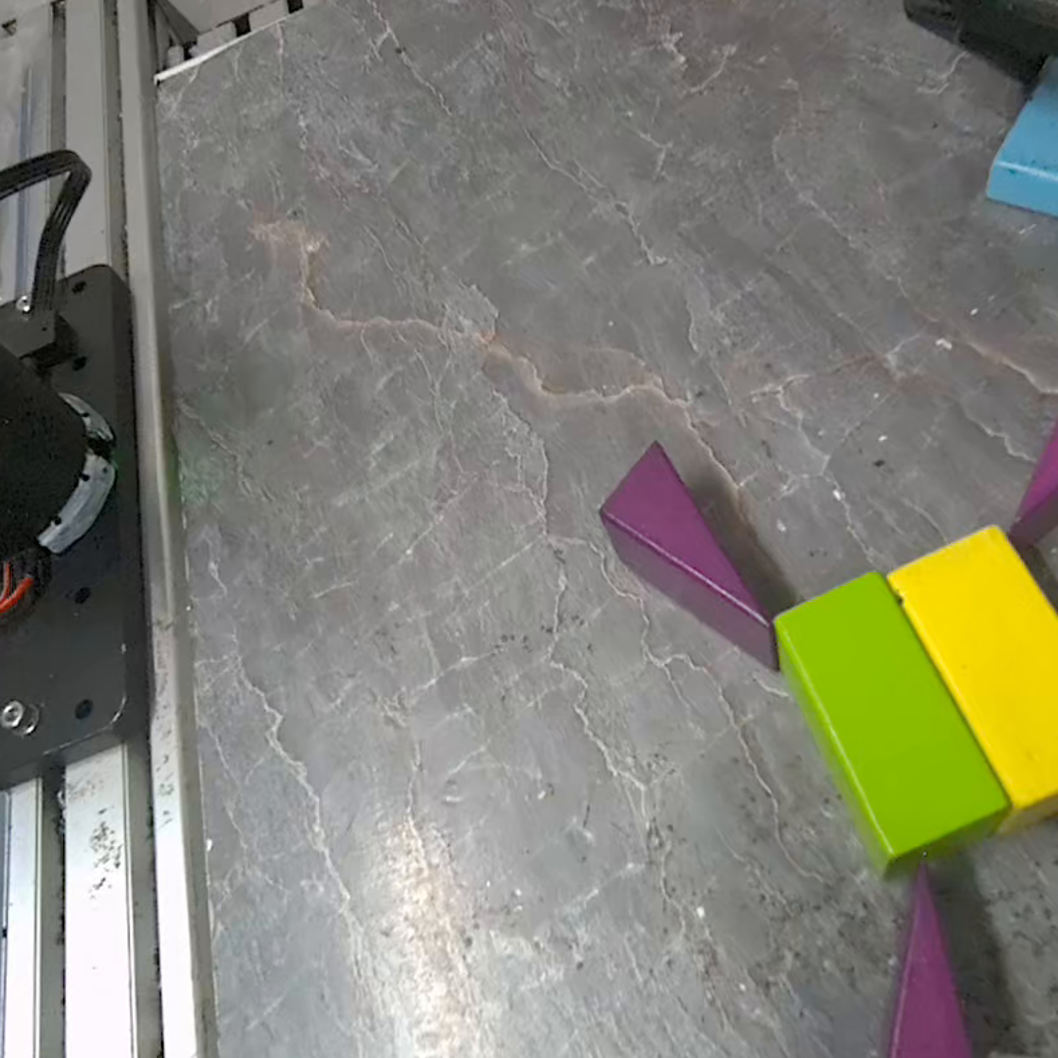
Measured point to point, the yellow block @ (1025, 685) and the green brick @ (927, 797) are 33 mm apart.
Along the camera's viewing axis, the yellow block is 204 mm out.
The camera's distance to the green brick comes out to 199 mm.
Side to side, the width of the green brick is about 30 mm.
